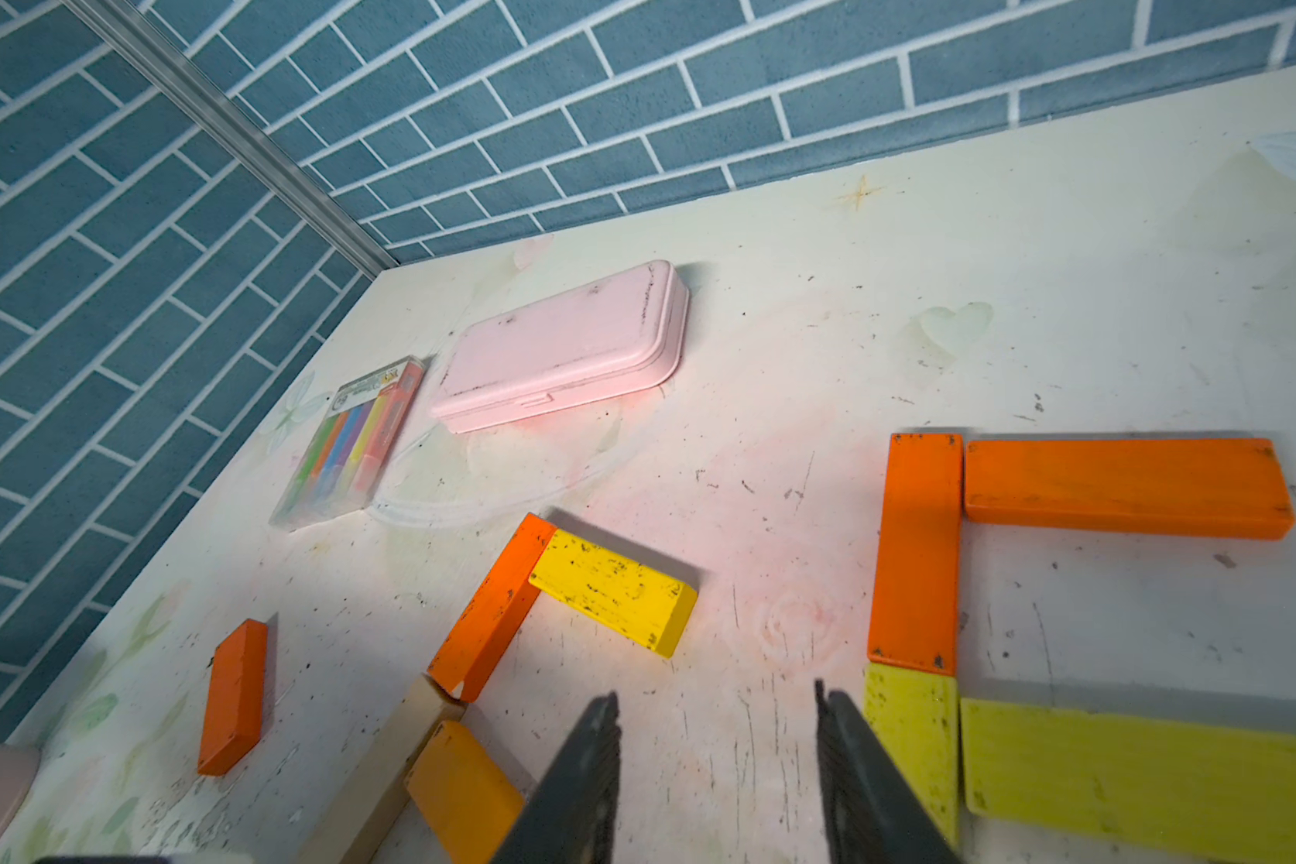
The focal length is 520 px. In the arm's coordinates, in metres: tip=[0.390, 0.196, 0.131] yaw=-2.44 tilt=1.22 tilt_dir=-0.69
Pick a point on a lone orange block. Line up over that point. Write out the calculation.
Lone orange block: at (233, 697)
Going straight down, the gripper lands at: (854, 804)
Gap right in the picture: about -0.377 m
Gap up in the picture: about 0.063 m
Picture right, in the arm's axes = (cos(yaw), sin(yaw)) = (cos(-2.44), sin(-2.44)) = (-0.764, -0.645)
Picture up, in the arm's axes = (-sin(yaw), cos(yaw)) = (0.645, -0.764)
Move = gap right * picture right + gap up * picture up = -0.377 * (-0.764, -0.645) + 0.063 * (0.645, -0.764) = (0.329, 0.195) m
New position = tip + move = (0.390, 0.196) + (0.329, 0.195) = (0.719, 0.391) m
Length of the move = sqrt(0.329^2 + 0.195^2) = 0.382 m
Lined up to begin with (within 0.02 m)? 0.382 >= 0.02, so no
